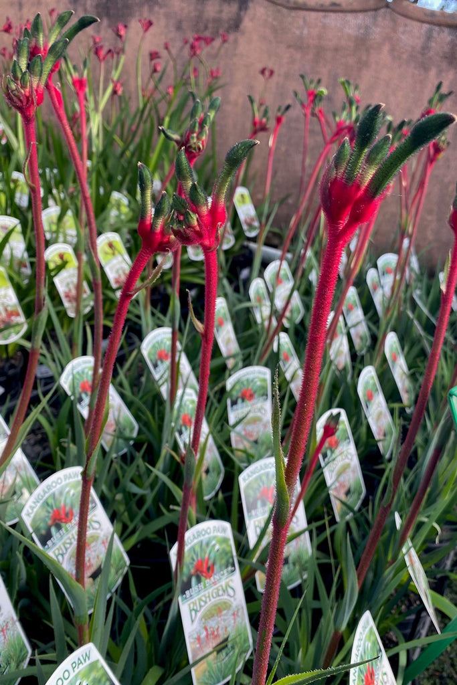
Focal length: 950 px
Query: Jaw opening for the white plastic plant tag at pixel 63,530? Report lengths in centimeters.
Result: 6.0
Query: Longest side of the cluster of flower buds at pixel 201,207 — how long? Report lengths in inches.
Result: 2.8
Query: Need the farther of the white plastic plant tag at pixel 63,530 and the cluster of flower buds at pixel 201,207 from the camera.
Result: white plastic plant tag
